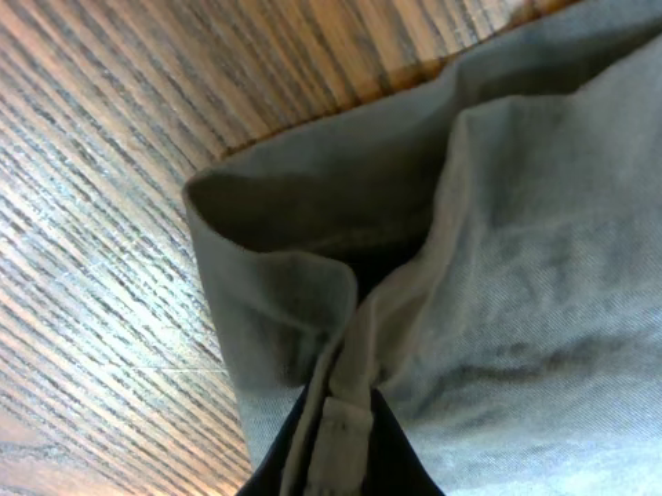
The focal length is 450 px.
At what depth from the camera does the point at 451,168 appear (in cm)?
7.5

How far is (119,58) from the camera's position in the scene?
70 mm

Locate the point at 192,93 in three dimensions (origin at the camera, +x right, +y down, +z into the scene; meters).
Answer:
(-0.022, -0.025, 0.073)

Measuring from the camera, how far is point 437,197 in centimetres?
7.7

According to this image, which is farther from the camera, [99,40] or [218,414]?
[218,414]

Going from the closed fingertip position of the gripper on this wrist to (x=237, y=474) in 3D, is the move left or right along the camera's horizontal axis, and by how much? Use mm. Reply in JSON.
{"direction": "left", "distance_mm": 25}

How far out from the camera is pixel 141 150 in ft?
0.25

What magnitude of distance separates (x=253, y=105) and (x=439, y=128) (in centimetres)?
3.1

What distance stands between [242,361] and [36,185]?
0.05 metres

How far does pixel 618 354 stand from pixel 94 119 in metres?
0.11

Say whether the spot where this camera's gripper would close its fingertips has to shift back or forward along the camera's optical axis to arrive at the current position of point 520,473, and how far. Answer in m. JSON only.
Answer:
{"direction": "forward", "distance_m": 0.020}

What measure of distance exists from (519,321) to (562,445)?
4.4cm

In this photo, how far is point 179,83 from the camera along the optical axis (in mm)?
72

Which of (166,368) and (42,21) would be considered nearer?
(42,21)

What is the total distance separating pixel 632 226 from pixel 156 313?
93mm

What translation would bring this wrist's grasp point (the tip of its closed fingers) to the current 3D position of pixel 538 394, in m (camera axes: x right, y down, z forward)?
(0.044, -0.001, 0.002)

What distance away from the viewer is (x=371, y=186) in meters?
0.08

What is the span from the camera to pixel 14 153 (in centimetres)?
7.6

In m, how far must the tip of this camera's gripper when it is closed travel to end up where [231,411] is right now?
0.03

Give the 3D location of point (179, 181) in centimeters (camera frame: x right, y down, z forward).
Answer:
(-2.6, -1.2, 7.9)

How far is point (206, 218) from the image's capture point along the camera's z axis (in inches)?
3.11

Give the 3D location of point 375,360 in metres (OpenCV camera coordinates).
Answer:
(0.009, 0.022, 0.089)

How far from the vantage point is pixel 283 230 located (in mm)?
81

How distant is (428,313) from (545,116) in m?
0.04

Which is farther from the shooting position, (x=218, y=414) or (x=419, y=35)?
(x=218, y=414)
